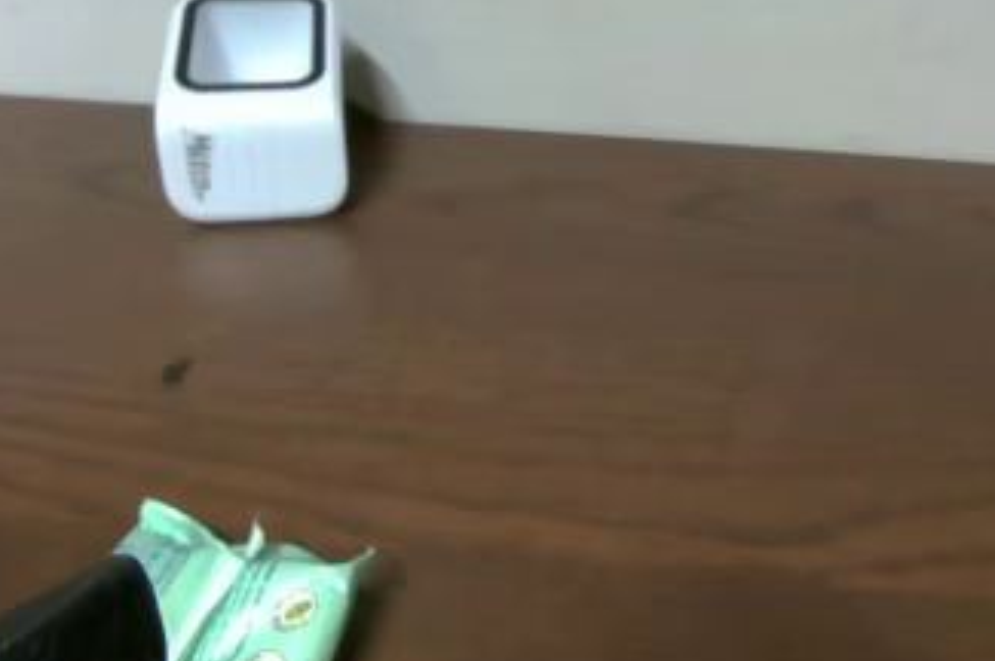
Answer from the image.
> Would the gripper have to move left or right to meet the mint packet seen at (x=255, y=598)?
left
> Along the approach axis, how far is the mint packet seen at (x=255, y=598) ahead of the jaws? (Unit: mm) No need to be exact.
135
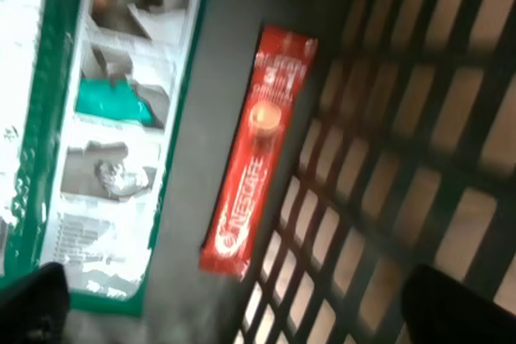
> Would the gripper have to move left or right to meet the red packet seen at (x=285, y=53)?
right
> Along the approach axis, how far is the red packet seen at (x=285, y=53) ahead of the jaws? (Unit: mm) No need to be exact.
159
